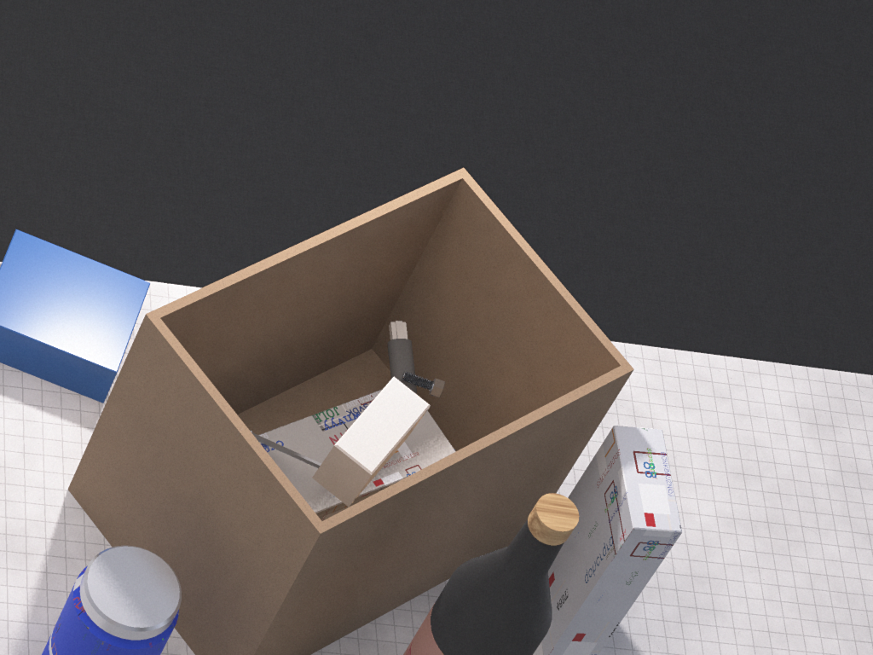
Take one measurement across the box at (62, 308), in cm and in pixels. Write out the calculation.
Physical size ≈ 9.9 cm
Edge pixels: (36, 376), (83, 257)
Apparent size = √((83 - 36)² + (376 - 257)²) = 128 px
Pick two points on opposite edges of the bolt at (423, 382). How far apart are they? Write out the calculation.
Physical size ≈ 3.2 cm
Edge pixels: (402, 375), (443, 390)
Apparent size = √((443 - 402)² + (390 - 375)²) = 44 px
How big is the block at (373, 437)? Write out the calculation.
Physical size ≈ 9.4 cm
Edge pixels: (329, 491), (413, 391)
Apparent size = √((413 - 329)² + (491 - 391)²) = 131 px
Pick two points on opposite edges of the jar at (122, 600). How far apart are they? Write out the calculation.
Physical size ≈ 7.8 cm
Edge pixels: (66, 600), (181, 600)
Apparent size = 181 - 66 = 115 px
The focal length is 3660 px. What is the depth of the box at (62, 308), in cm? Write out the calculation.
Depth = focal length × physical size / apparent size = 3660 × 9.9 / 128 = 283.1 cm
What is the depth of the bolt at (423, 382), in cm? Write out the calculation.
Depth = focal length × physical size / apparent size = 3660 × 3.2 / 44 = 266.2 cm
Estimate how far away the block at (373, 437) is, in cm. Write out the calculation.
Depth = focal length × physical size / apparent size = 3660 × 9.4 / 131 = 262.6 cm
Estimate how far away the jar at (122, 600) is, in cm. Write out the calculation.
Depth = focal length × physical size / apparent size = 3660 × 7.8 / 115 = 248.2 cm
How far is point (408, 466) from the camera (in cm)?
268.7
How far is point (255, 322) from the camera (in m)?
2.624
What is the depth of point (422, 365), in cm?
278.8
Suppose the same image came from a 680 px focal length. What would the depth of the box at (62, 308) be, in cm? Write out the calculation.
Depth = focal length × physical size / apparent size = 680 × 9.9 / 128 = 52.6 cm
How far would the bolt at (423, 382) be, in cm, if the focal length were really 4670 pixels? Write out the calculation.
Depth = focal length × physical size / apparent size = 4670 × 3.2 / 44 = 339.6 cm
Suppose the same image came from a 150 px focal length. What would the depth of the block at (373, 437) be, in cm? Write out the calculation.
Depth = focal length × physical size / apparent size = 150 × 9.4 / 131 = 10.8 cm
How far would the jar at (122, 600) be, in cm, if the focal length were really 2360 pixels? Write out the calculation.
Depth = focal length × physical size / apparent size = 2360 × 7.8 / 115 = 160.1 cm
